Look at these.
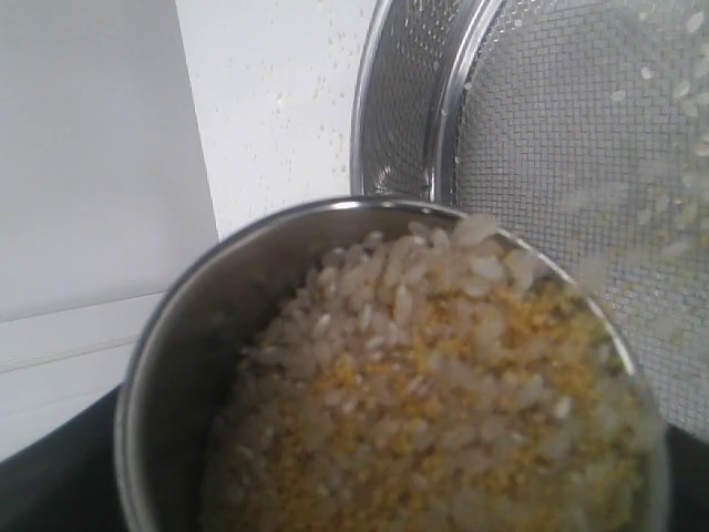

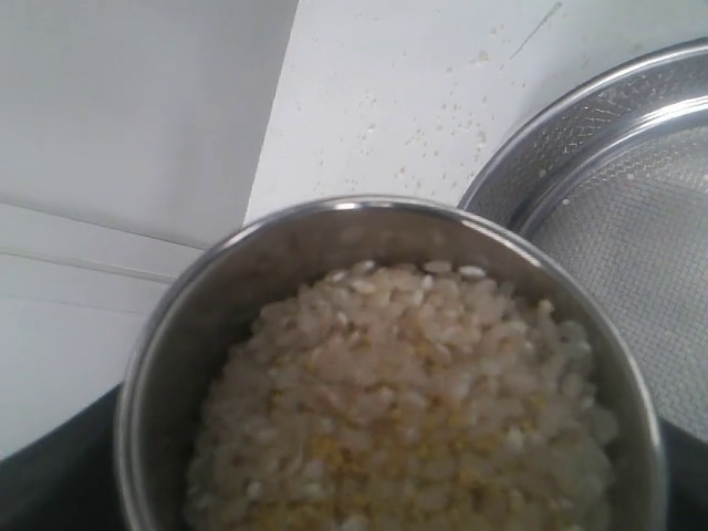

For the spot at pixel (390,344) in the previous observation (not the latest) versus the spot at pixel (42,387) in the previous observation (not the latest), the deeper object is the spot at pixel (42,387) in the previous observation (not the latest).
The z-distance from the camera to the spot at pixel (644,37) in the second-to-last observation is 163 millimeters.
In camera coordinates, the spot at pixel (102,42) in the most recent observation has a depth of 806 millimeters.
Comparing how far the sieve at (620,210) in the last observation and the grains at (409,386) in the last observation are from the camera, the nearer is the grains.
